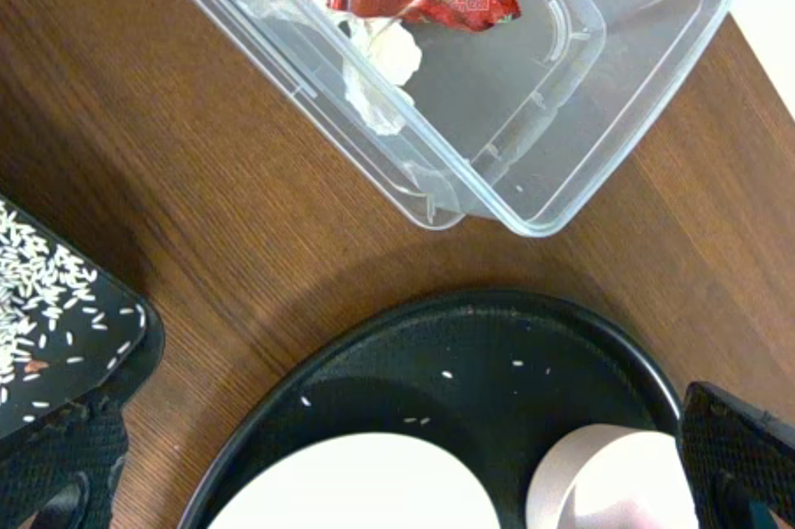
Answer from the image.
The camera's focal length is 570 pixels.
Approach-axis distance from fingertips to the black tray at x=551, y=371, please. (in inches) Still 8.6 inches.
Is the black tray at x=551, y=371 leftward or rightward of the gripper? Right, as far as I can tell.
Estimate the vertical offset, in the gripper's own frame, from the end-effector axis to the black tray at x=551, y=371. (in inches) You'd move 7.3 inches down.
